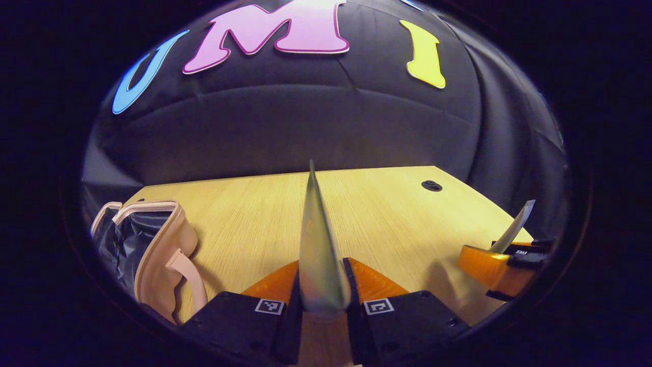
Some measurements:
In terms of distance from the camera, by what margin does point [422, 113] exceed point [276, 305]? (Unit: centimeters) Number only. 27.6
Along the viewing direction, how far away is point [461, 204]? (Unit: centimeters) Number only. 27.1
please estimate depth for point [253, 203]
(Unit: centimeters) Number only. 29.3
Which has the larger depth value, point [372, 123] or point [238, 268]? point [372, 123]
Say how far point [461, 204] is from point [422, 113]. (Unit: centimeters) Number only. 27.9
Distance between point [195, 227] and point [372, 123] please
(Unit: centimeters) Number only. 44.3
